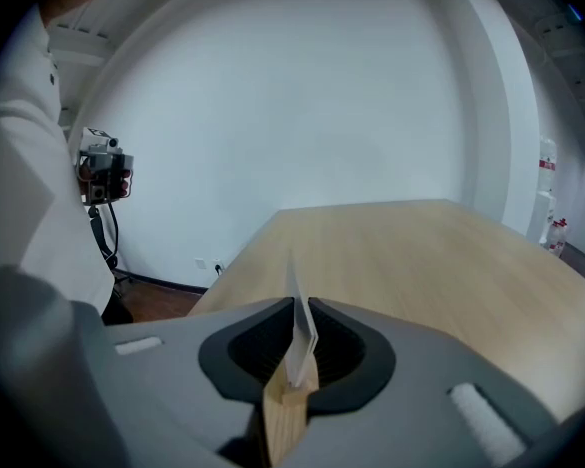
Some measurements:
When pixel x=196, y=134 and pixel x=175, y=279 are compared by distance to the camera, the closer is pixel x=196, y=134.
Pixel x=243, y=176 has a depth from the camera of 76 centimeters.
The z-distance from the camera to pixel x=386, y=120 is 53 centimeters.
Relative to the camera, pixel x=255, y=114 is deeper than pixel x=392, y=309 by 41 centimeters.
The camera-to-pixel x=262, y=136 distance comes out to 66 centimeters.
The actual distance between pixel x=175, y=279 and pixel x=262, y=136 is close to 157 centimeters.
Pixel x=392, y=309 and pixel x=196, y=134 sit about 111 centimeters from each other.
